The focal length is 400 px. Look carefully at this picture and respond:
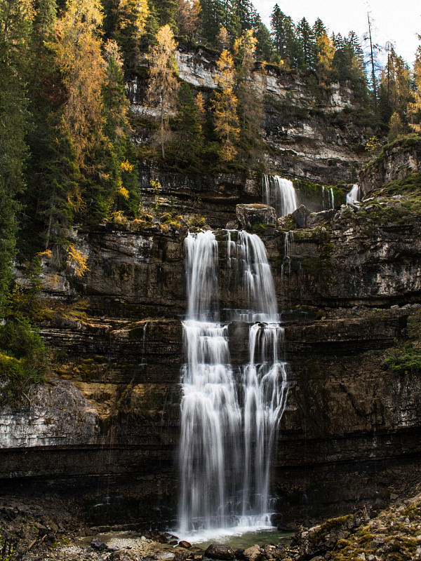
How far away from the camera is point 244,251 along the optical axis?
880 inches

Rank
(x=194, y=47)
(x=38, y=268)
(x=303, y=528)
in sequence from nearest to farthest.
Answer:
(x=303, y=528)
(x=38, y=268)
(x=194, y=47)

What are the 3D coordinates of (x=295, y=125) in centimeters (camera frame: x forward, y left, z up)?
(4053, -852, 1566)

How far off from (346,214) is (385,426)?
11.1m

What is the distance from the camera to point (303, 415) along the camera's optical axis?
16.6 metres

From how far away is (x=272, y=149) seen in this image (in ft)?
127

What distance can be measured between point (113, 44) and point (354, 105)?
28190mm

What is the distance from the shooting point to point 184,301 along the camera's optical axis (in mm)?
21328

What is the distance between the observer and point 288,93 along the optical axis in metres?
41.8

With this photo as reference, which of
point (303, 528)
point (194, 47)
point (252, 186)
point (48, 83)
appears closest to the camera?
point (303, 528)

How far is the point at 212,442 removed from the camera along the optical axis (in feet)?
52.8

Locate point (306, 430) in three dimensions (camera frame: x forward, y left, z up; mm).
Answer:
(16359, -3925, -6123)

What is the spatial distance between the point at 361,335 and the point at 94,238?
46.2 feet

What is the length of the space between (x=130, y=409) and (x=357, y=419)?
30.3 ft

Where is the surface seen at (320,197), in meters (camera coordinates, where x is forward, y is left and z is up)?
(31.95, -8.73, 6.61)

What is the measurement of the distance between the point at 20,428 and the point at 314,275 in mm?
15760

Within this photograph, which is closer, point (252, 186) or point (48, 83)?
point (48, 83)

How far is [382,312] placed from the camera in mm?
19125

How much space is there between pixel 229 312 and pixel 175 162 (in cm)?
1462

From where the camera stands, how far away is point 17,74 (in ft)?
59.3

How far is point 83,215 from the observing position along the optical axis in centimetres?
2081

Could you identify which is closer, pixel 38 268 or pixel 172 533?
pixel 172 533

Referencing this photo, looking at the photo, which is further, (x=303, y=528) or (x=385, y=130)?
(x=385, y=130)
